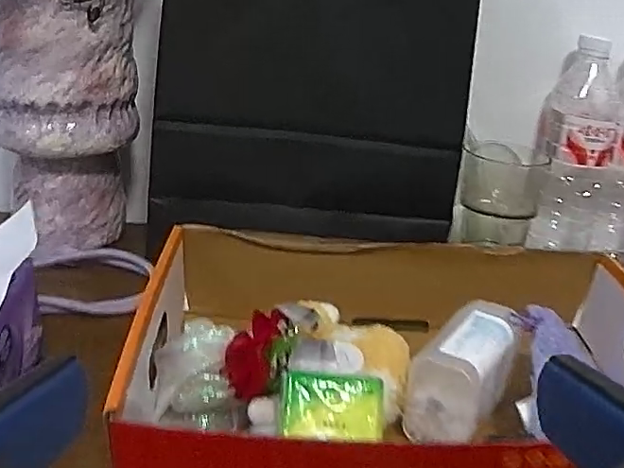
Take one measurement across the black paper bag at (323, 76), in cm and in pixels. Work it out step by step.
Physical size ~ 24.4 cm
Edge pixels: (157, 59), (468, 92)
Apparent size = sqrt((468 - 157)**2 + (92 - 59)**2) = 313 px
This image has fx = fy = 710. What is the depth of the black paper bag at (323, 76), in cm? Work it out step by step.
Distance from the camera = focal length * physical size / apparent size = 710 * 24.4 / 313 = 55.3 cm
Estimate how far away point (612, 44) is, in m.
0.65
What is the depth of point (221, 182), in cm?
56.7
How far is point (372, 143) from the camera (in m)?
0.56
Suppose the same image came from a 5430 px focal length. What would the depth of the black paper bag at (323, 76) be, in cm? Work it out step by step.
Distance from the camera = focal length * physical size / apparent size = 5430 * 24.4 / 313 = 423.3 cm
